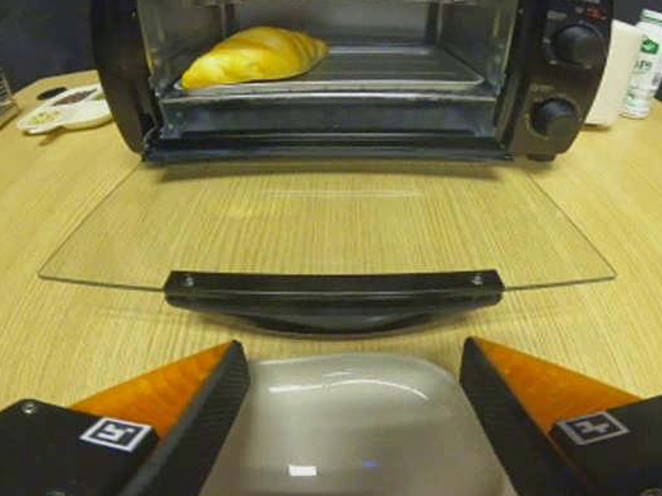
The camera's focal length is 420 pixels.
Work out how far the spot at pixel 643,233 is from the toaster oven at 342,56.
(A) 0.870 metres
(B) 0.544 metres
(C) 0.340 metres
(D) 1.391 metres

(C)

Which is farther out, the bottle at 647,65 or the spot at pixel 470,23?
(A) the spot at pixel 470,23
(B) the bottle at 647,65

(B)

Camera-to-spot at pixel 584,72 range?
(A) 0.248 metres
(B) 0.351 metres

(A)

